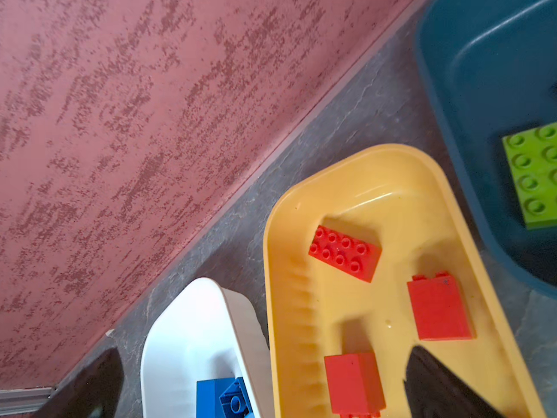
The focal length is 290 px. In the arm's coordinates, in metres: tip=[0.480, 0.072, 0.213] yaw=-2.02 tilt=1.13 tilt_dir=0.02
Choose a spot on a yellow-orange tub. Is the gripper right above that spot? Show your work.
Yellow-orange tub: at (379, 175)
Spot straight below the gripper: (432, 361)
Gap right in the picture ≈ 0.001 m
Gap up in the picture ≈ 0.140 m
Picture right, in the arm's axes = (cos(yaw), sin(yaw)) = (cos(-2.02), sin(-2.02)) = (-0.434, -0.901)
Picture up, in the arm's axes = (-sin(yaw), cos(yaw)) = (0.901, -0.434)
Move = gap right * picture right + gap up * picture up = 0.001 * (-0.434, -0.901) + 0.140 * (0.901, -0.434) = (0.126, -0.062) m
Goal = tip + move = (0.480, 0.072) + (0.126, -0.062) = (0.606, 0.010) m
Distance to move = sqrt(0.126^2 + (-0.062)^2) = 0.140 m
Lined up (within 0.02 m)? 0.140 >= 0.02, so no
